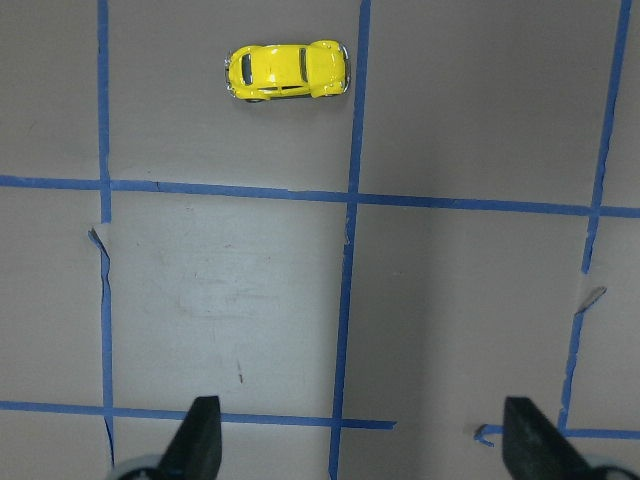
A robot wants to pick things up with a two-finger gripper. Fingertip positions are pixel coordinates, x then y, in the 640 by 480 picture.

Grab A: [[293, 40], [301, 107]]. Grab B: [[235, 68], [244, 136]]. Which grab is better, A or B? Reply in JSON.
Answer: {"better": "A", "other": "finger_hits_object"}

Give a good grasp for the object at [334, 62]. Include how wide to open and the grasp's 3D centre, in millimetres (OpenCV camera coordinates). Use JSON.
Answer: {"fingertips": [[286, 38], [290, 108]], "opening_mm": 63, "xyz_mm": [-31, -156, 430]}

